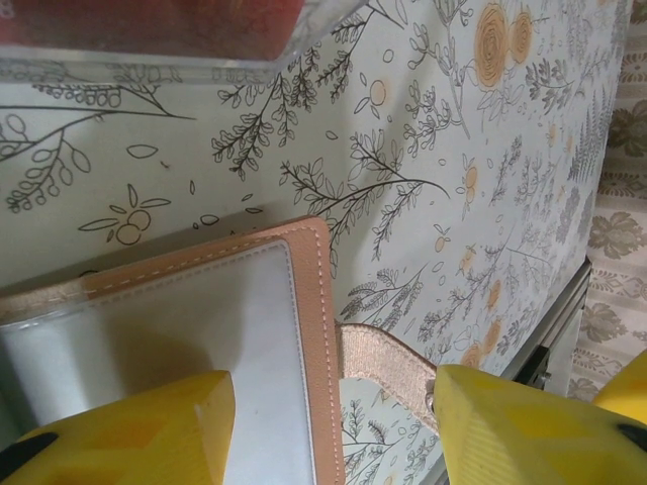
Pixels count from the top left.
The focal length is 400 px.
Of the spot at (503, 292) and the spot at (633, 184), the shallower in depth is the spot at (503, 292).
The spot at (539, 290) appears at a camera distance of 14.8 inches.
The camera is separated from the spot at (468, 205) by 8.6 inches.
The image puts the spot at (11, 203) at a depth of 2.8 inches.
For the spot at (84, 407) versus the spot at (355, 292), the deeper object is the spot at (355, 292).
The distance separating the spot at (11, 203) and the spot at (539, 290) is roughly 15.9 inches.
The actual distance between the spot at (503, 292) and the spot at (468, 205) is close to 4.4 inches.
